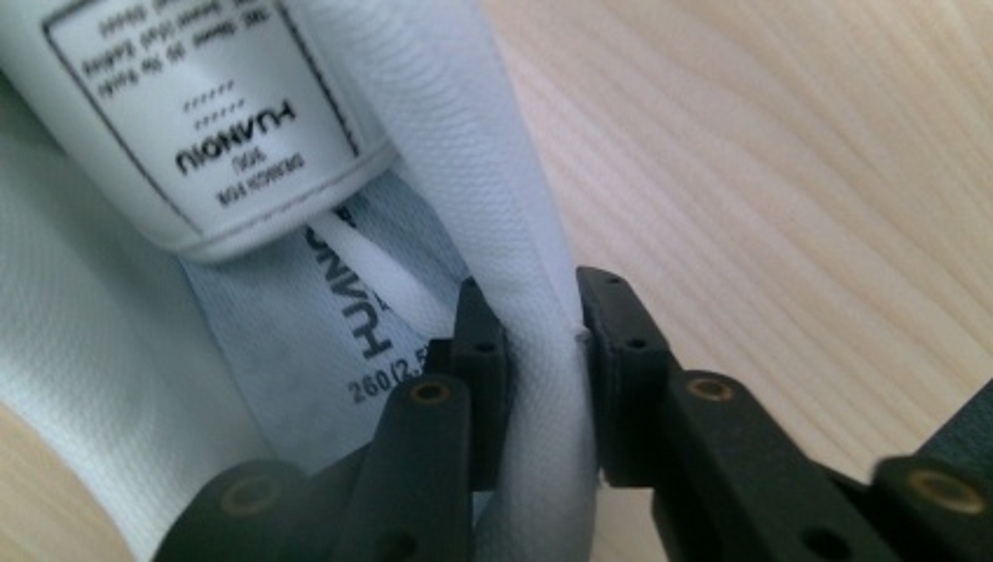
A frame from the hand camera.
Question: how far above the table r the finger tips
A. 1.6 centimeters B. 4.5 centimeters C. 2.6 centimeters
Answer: B.

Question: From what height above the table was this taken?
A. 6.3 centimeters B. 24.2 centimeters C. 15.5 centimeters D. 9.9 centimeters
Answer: C.

